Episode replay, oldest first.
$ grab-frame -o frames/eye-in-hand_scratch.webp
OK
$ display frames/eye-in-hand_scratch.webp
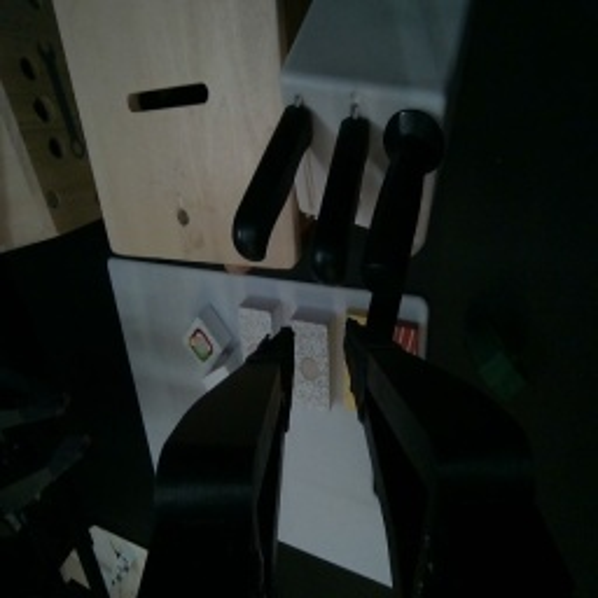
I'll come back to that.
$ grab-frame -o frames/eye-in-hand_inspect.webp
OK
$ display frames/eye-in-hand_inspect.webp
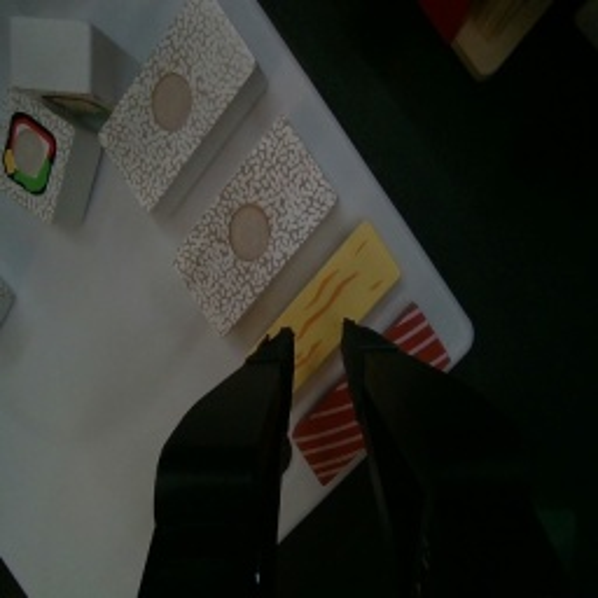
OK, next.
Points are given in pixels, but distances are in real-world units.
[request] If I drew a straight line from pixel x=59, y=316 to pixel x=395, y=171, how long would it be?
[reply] 8 in
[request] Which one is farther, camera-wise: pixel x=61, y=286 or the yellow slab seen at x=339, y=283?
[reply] Pixel x=61, y=286
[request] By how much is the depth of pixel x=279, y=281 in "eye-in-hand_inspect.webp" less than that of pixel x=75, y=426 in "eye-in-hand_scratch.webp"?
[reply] 18 in
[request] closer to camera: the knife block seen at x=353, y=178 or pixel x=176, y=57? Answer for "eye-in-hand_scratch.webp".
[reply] The knife block seen at x=353, y=178
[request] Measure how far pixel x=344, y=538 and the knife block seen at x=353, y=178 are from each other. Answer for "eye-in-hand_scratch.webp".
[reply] 15 in
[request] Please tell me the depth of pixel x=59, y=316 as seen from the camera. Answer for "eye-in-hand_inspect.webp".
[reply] 8 in
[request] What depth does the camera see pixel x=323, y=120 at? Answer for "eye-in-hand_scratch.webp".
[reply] 6 in
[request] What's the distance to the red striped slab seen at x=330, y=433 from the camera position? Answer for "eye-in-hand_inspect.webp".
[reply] 7 in
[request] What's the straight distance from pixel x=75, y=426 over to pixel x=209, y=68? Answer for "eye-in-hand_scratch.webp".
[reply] 24 in
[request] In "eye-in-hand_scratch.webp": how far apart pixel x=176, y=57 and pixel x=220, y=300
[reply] 9 in
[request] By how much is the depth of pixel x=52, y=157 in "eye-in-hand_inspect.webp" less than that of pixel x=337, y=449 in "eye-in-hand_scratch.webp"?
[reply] 8 in
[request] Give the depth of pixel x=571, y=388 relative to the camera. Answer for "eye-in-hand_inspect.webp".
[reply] 7 in
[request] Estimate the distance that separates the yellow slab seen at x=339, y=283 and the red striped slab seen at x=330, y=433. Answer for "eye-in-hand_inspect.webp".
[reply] 2 in
